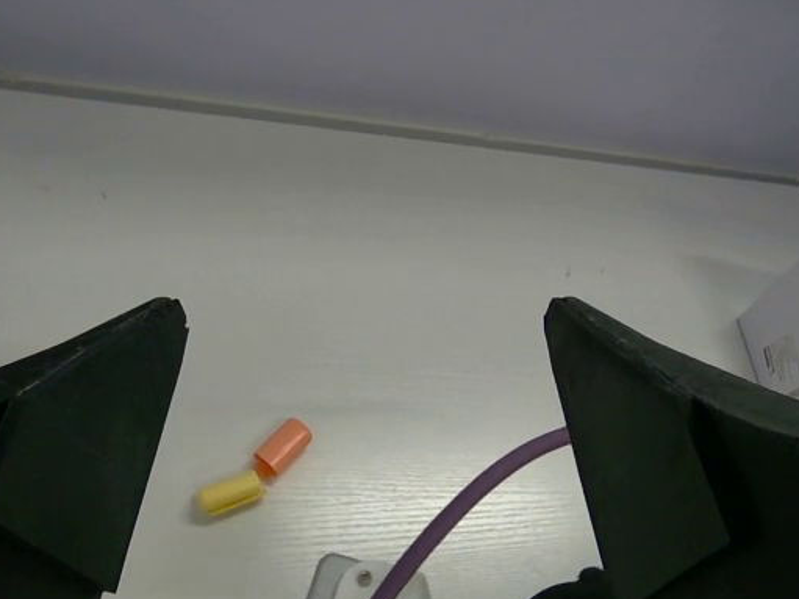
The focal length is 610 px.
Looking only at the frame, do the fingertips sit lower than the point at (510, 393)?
No.

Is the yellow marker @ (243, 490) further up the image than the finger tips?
No.

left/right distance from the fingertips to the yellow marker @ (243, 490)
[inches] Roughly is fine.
To line the gripper up with the yellow marker @ (243, 490), it needs to move 4 in to the left.

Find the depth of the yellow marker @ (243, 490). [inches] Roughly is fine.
The distance from the camera to the yellow marker @ (243, 490) comes out to 16 in.

